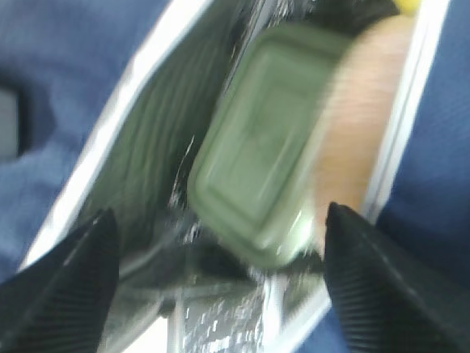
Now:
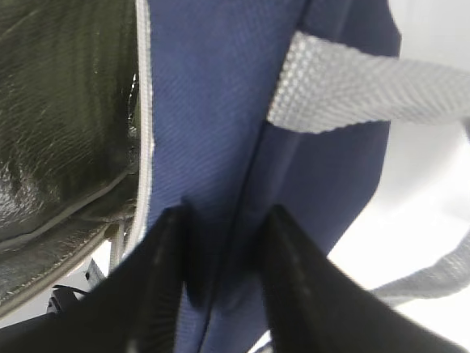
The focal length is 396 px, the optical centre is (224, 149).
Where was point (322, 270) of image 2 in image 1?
on the gripper
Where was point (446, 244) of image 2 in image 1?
out of view
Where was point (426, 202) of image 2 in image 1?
out of view
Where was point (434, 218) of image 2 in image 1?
out of view
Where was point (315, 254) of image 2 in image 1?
on the gripper
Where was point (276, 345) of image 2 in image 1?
on the gripper
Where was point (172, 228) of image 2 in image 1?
on the gripper
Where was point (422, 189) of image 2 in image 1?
out of view
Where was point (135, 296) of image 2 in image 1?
on the gripper
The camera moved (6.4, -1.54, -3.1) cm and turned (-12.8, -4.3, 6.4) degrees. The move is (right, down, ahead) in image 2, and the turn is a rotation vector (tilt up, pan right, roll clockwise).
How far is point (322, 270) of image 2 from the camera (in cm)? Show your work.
Same point in image 1: it moves with the camera, so can't triangulate
Depth by eye ≈ 8.3 cm
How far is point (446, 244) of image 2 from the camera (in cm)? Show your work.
Same point in image 1: out of view, so can't triangulate
Depth by eye ≈ 21.5 cm
